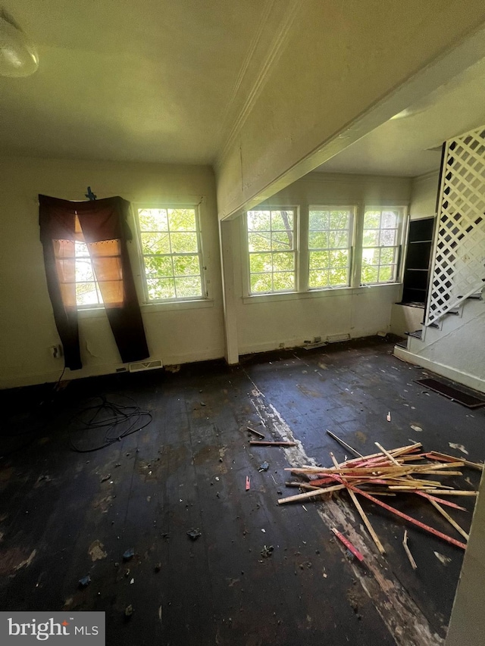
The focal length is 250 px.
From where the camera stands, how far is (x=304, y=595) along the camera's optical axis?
1157 millimetres

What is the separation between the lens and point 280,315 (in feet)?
13.2

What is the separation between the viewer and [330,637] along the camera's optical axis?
1026mm

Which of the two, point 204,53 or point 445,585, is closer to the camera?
point 445,585

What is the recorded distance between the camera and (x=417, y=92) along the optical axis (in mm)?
764

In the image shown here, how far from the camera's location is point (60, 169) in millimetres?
2861

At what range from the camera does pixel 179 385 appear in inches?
124

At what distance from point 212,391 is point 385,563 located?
2043mm

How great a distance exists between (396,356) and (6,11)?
4.59m

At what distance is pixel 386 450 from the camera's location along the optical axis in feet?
6.35

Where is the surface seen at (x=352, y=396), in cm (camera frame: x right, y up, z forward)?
(119, -80, 272)

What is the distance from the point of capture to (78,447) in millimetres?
2170

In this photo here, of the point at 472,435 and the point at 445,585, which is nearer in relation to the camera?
the point at 445,585

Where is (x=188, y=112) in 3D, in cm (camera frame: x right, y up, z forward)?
(-44, 170, 202)

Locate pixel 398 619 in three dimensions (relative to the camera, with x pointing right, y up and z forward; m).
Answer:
(0.67, -1.27, 1.07)

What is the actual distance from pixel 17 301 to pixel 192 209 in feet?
7.95

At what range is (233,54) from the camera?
1441 mm

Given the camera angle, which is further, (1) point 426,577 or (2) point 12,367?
(2) point 12,367

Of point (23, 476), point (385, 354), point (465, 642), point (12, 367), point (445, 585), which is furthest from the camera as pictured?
point (385, 354)

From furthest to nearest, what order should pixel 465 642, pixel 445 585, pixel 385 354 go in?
pixel 385 354
pixel 445 585
pixel 465 642

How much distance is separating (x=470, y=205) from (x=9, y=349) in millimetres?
5659

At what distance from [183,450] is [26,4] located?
8.96 ft

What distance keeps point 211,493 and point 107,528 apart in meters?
0.63
